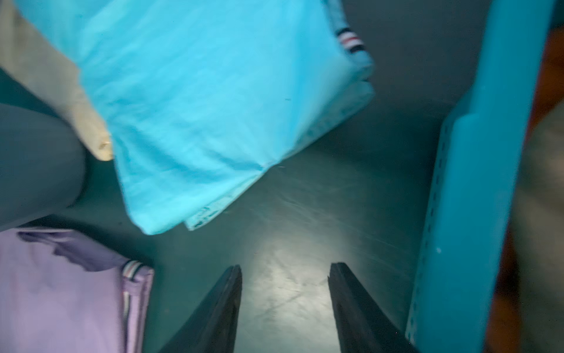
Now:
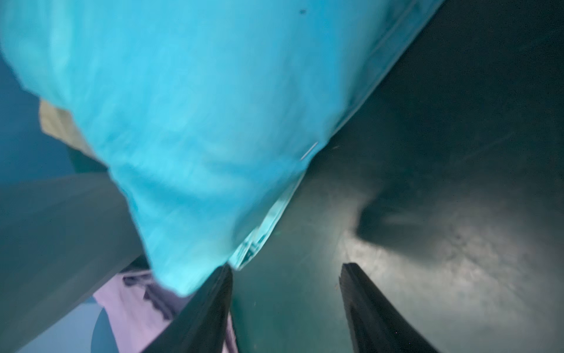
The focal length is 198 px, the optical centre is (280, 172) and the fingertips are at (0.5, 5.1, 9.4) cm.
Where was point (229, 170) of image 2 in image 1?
[219, 158]
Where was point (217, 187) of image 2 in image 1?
[206, 166]
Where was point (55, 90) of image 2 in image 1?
[68, 45]
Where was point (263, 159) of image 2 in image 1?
[243, 159]
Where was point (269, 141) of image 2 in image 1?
[247, 151]
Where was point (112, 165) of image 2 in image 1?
[115, 121]
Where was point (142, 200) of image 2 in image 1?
[139, 156]
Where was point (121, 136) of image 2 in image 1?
[135, 105]
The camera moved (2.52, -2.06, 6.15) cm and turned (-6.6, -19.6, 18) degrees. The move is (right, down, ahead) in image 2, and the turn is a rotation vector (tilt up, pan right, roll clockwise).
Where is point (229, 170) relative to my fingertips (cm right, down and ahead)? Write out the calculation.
Same point in image 1: (219, 158)
Lens distortion: small
Corrected for the turn = (219, 158) rotated by (6.6, 19.6, -18) degrees = (283, 145)
Shift in x = 283 − 229 = 54 px
Pixels from centre = 283 − 280 = 3 px
Depth = (focal length × move right − pixels from centre × move ahead) / shift = (198 × 2.52 − 3 × 6.15) / 54 = (498.96 − 18.45) / 54 = 480.51 / 54 = 8.9 cm
Right of the camera = (x − centre x) × depth / focal length = (229 − 280) × 8.9 / 198 = -2.3 cm
Down from the camera = (y − centre y) × depth / focal length = (170 − 172) × 8.9 / 198 = -0.1 cm
Offset = (right, down, depth) − fingertips = (-2.3, -0.1, 8.9) − (0.5, 5.1, 9.4) = (-2.8, -5.2, -0.5) cm
Between the fingers? no
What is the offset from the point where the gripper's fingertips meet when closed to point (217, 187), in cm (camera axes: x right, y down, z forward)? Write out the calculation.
Same point in image 1: (206, 166)
Lens distortion: small
Corrected for the turn = (206, 166) rotated by (6.6, 19.6, -18) degrees = (274, 156)
Shift in x = 274 − 217 = 57 px
Pixels from centre = 274 − 280 = -6 px
Depth = (focal length × move right − pixels from centre × move ahead) / shift = (198 × 2.52 − (-6) × 6.15) / 57 = (498.96 − (-36.9)) / 57 = 535.86 / 57 = 9.4 cm
Right of the camera = (x − centre x) × depth / focal length = (217 − 280) × 9.4 / 198 = -3.0 cm
Down from the camera = (y − centre y) × depth / focal length = (187 − 172) × 9.4 / 198 = 0.7 cm
Offset = (right, down, depth) − fingertips = (-3.0, 0.7, 9.4) − (0.5, 5.1, 9.4) = (-3.5, -4.4, 0.0) cm
Between the fingers? no
